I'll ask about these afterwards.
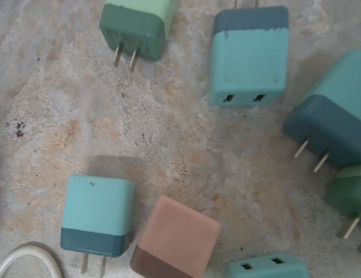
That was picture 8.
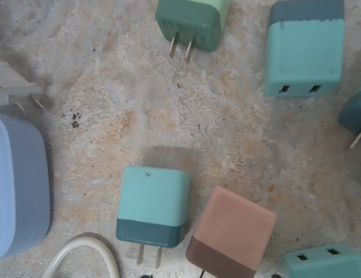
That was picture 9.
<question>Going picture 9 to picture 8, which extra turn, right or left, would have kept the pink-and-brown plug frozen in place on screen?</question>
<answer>left</answer>
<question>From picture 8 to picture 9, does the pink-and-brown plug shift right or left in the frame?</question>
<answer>right</answer>
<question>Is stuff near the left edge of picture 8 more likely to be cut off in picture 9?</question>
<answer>no</answer>
